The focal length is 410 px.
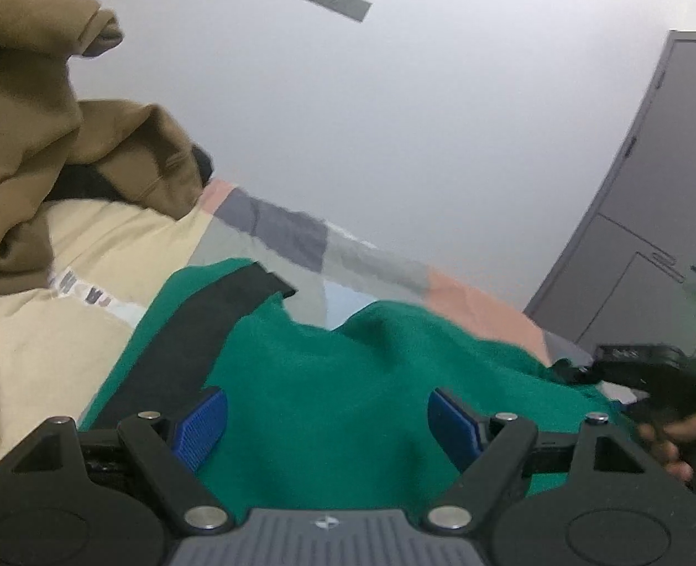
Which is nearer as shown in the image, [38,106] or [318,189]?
[38,106]

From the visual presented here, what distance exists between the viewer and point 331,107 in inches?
57.05

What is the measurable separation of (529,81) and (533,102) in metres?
0.089

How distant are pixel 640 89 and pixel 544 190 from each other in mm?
766

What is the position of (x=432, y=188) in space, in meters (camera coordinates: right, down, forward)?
(0.343, -0.383, 1.619)

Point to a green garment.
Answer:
(329,360)

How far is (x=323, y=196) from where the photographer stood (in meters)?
1.607

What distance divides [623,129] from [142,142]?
6.422ft

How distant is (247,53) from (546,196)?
1368mm

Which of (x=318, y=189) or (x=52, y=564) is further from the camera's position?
(x=318, y=189)

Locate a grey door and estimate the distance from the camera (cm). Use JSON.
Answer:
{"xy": [672, 199], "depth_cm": 120.5}

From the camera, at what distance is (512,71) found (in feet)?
4.620

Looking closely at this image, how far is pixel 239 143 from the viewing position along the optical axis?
4.848ft

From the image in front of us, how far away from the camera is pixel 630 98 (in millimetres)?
1439

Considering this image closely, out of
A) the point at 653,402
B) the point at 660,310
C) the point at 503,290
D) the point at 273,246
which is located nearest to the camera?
the point at 653,402

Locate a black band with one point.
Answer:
[186, 338]

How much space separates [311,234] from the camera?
631 millimetres

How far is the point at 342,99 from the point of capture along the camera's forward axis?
1.440m

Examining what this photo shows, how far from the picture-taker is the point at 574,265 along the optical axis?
5.460ft

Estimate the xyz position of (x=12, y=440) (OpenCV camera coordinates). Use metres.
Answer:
(-0.185, 0.086, 0.159)
